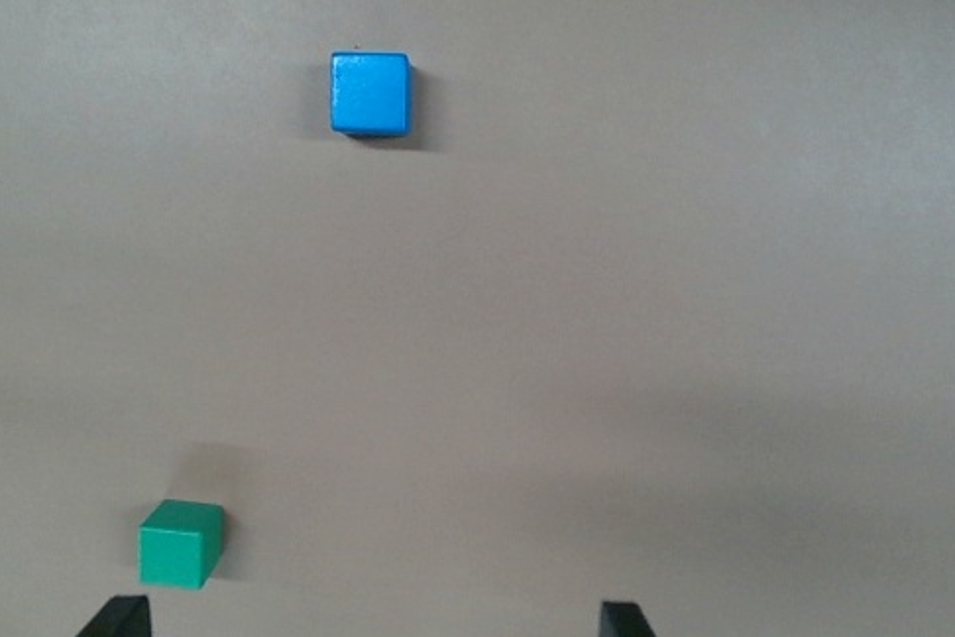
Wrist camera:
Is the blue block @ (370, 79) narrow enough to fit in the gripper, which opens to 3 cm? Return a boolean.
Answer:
false
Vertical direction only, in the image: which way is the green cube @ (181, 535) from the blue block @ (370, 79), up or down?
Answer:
down
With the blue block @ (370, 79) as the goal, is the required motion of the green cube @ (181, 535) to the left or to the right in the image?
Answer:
right
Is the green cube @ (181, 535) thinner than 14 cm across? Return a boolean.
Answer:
true
